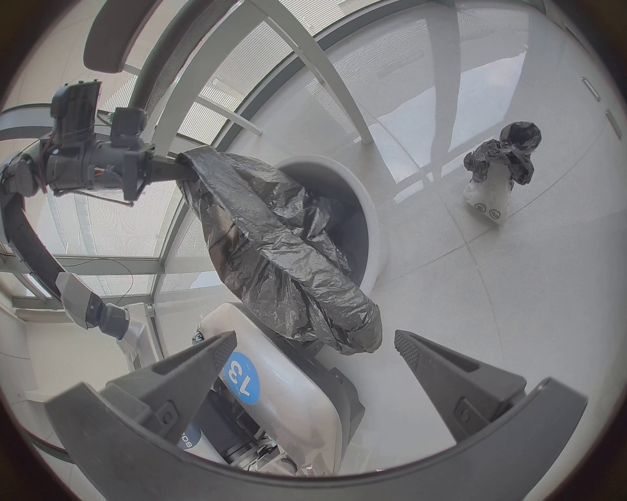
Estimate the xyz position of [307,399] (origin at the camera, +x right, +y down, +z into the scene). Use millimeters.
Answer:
(-8, 208, 190)

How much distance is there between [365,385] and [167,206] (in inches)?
58.38

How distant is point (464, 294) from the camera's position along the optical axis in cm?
26.5

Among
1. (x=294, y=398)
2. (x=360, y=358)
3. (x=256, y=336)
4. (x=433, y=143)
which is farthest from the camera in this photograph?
(x=360, y=358)

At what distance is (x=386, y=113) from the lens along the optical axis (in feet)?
1.14

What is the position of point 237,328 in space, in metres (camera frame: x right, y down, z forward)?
(-0.136, 0.140, 0.272)

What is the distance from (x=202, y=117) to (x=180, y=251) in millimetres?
965

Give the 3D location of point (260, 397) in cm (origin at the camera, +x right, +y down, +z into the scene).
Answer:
(-8.4, 23.3, 20.8)

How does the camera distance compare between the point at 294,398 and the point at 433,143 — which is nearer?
the point at 294,398

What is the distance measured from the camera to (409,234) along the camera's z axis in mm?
332

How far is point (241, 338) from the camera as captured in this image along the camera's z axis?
258mm

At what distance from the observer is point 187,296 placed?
1.01 metres

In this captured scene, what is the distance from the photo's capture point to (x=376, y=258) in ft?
0.48

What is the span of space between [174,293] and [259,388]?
1522 mm

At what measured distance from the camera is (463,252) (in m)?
0.27

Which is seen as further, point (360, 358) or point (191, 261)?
point (191, 261)

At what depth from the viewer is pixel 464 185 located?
265 mm

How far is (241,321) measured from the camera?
28.1cm

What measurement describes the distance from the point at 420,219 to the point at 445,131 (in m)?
0.23

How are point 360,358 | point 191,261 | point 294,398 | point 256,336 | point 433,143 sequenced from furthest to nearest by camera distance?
1. point 191,261
2. point 360,358
3. point 433,143
4. point 256,336
5. point 294,398

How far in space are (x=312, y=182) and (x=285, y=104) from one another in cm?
61.4

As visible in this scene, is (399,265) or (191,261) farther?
(191,261)

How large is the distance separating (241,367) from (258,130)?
2.591 feet
